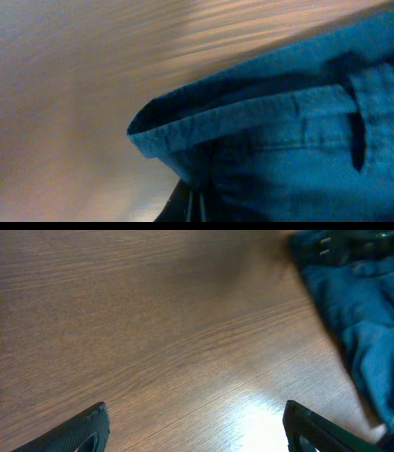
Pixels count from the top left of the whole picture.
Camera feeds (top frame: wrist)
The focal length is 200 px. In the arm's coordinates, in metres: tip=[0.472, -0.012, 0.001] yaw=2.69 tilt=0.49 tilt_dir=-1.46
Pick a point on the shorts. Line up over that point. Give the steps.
Shorts: at (289, 153)
Spot straight below the gripper: (201, 175)
Error right in the image ≈ 0.043 m
Error up in the image ≈ 0.015 m
Image right, in the arm's axes = (cos(yaw), sin(yaw)) = (cos(2.69), sin(2.69)) = (-0.900, 0.436)
Image up, in the arm's axes = (-sin(yaw), cos(yaw)) = (-0.436, -0.900)
Move = error right · image right + error up · image up = 0.043 · (-0.900, 0.436) + 0.015 · (-0.436, -0.900) = (-0.045, 0.005) m
Goal = tip + move = (0.472, -0.012) + (-0.045, 0.005) = (0.427, -0.007) m
Length of the move = √((-0.045)² + 0.005²) = 0.045 m
Lined up before moving (within 0.02 m)? 0.045 ≥ 0.02, so no
